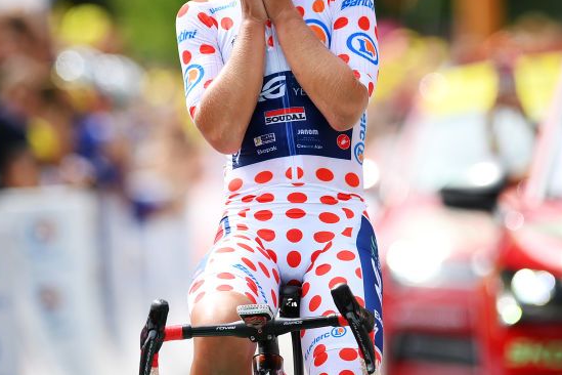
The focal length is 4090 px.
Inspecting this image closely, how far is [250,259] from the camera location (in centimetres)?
1035

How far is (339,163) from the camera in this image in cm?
1073

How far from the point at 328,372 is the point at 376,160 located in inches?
1467

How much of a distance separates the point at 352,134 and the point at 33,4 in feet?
101

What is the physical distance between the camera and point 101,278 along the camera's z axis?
25431 mm

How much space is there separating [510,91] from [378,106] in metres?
34.8

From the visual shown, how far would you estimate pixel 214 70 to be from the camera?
10.7 m

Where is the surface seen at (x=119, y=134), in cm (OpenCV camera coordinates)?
(-124, -41, 3144)

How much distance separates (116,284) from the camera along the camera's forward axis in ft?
85.8

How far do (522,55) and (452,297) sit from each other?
14.1 ft

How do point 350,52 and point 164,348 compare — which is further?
point 164,348

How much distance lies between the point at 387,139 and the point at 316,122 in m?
40.8

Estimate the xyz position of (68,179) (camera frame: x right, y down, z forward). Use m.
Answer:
(-1.35, -0.05, 25.99)

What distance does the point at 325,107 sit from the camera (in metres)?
10.4

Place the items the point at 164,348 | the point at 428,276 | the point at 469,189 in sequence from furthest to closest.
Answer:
the point at 164,348 > the point at 428,276 > the point at 469,189

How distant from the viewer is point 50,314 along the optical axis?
20978 millimetres

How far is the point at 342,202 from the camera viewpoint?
10.7 m

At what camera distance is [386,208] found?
2402 cm

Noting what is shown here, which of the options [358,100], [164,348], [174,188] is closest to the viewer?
[358,100]

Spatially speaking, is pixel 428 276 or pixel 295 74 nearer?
pixel 295 74

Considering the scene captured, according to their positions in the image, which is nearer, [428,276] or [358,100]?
[358,100]

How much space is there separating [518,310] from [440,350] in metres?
7.21

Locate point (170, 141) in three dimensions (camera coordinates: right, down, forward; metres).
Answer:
(-1.03, -0.43, 38.16)
